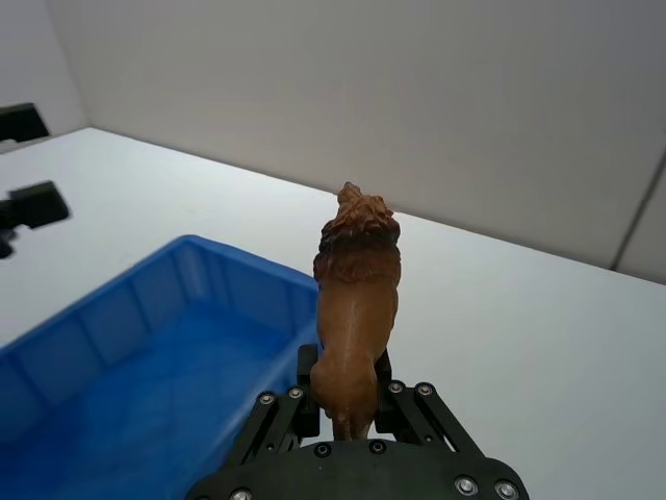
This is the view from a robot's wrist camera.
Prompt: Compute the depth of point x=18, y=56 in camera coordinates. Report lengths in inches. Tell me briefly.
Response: The z-distance from the camera to point x=18, y=56 is 28.8 in.

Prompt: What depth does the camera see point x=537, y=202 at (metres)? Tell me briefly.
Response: Point x=537, y=202 sits 0.450 m from the camera.

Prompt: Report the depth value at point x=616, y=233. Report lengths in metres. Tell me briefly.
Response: Relative to the camera, point x=616, y=233 sits at a depth of 0.419 m.

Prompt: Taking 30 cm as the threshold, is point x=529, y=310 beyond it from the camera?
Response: yes

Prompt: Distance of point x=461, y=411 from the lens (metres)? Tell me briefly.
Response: Point x=461, y=411 is at a depth of 0.309 m.

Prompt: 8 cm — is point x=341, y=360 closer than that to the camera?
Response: no

